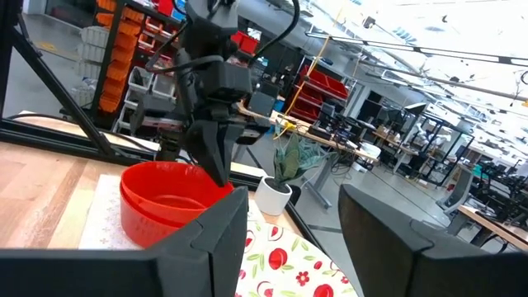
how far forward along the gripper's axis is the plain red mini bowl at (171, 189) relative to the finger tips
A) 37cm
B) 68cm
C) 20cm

C

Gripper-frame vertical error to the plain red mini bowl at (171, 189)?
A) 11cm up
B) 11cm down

B

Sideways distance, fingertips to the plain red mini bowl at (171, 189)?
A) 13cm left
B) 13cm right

A

